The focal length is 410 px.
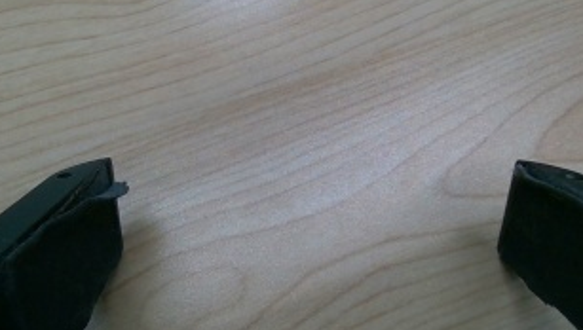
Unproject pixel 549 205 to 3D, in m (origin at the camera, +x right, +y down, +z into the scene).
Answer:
(0.046, 0.007, 0.076)

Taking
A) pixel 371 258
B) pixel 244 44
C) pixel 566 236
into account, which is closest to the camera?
pixel 566 236

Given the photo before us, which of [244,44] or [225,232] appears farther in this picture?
[244,44]

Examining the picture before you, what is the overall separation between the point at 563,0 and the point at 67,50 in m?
0.15

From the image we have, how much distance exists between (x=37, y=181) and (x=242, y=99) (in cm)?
5.6

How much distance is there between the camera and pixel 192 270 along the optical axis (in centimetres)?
9.2

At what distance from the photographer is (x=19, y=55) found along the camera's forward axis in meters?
0.12

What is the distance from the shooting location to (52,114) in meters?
0.11

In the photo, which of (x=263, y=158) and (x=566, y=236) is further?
(x=263, y=158)

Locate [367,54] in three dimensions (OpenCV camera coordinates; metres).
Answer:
(0.022, -0.032, 0.122)

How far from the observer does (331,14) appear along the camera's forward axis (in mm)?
128

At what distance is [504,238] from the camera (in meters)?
0.10

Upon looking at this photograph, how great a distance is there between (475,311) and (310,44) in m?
0.08

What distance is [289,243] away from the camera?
0.10m

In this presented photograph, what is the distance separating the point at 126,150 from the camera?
104mm

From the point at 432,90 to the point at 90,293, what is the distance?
0.10 metres

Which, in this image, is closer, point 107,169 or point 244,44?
point 107,169

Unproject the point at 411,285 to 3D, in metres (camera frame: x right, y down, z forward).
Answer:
(0.027, 0.027, 0.093)

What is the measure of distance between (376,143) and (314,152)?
0.055 ft

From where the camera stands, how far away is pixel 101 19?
0.404 feet

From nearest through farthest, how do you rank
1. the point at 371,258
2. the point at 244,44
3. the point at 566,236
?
the point at 566,236, the point at 371,258, the point at 244,44

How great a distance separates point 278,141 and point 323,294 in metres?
0.04

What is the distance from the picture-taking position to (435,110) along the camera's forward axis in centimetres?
11.4
